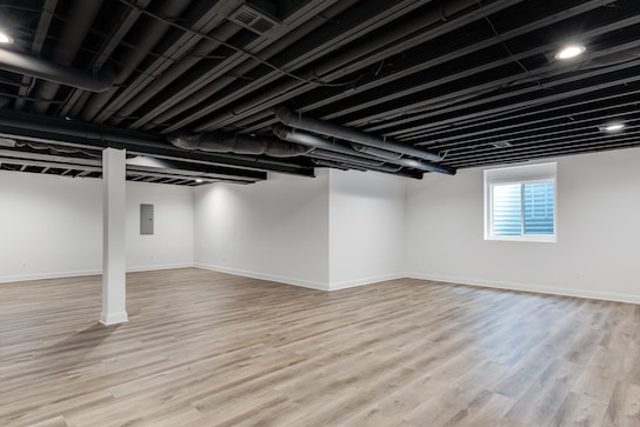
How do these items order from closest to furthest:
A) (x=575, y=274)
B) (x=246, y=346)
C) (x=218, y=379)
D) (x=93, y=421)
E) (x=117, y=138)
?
(x=93, y=421), (x=218, y=379), (x=246, y=346), (x=117, y=138), (x=575, y=274)

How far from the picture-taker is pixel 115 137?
4621 mm

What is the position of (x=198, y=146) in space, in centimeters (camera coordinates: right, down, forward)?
(-163, -89, 475)

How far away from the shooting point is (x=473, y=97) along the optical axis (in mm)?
3729

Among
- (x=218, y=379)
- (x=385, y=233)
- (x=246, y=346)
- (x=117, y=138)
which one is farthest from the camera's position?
(x=385, y=233)

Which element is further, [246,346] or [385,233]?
[385,233]

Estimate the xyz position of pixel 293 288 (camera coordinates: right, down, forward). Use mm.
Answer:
(-562, 1561, 7423)

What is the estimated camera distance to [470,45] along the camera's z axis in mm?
2688

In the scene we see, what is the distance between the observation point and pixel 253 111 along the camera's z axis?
154 inches

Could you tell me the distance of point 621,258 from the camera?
257 inches

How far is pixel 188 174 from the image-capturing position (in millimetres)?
8083

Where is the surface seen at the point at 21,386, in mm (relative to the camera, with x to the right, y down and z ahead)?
(-2457, 1424, 2813)

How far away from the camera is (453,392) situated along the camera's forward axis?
9.56 feet

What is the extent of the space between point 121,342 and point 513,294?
261 inches

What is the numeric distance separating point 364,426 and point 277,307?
349 centimetres

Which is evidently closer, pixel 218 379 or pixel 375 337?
pixel 218 379

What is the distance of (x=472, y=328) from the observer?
4.70 metres

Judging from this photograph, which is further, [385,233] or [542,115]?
[385,233]

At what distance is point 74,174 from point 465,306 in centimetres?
906

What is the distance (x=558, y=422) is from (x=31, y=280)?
10.0 meters

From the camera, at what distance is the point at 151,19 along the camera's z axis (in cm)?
235

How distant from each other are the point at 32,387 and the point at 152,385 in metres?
0.97

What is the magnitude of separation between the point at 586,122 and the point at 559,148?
1.79 m
